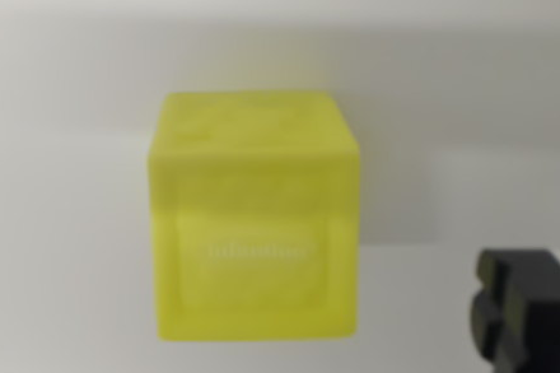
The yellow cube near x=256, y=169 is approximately 2in in width.
